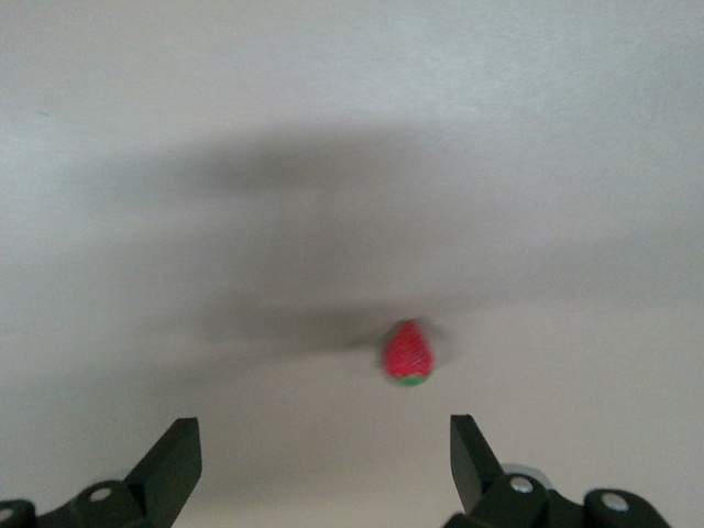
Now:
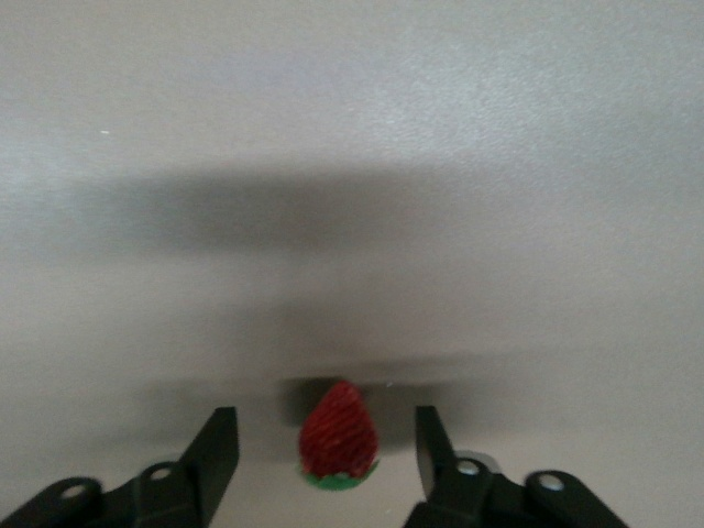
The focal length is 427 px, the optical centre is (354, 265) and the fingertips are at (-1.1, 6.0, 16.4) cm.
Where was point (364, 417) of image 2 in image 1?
[423, 345]
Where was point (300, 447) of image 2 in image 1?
[382, 360]
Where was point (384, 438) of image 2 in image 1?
[438, 356]
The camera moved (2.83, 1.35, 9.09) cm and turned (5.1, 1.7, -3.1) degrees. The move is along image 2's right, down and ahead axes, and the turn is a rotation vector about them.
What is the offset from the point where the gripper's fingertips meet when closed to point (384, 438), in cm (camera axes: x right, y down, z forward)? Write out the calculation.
Match in image 1: (438, 356)
Lens distortion: small
With the camera's turn undone = (438, 356) rotated by (-5.1, -1.7, 3.1) degrees = (421, 400)
Disparity in y = 400 - 438 = -38 px
Pixels from centre = 400 - 265 = 135 px
Depth = (focal length * move down - pixels from centre * move ahead) / disparity = (427 * 1.35 - 135 * 9.09) / (-38) = (576.45 - 1227.15) / (-38) = -650.7 / (-38) = 17.1 cm
Right of the camera = (x - centre x) * depth / focal length = (384 - 354) * 17.1 / 427 = 1.2 cm
Down from the camera = (y - centre y) * depth / focal length = (438 - 265) * 17.1 / 427 = 6.9 cm
From the fingertips = (right, down, depth) - fingertips = (1.2, 6.9, 17.1) - (-1.1, 6.0, 16.4) = (2.3, 0.9, 0.7) cm
Between the fingers? maybe
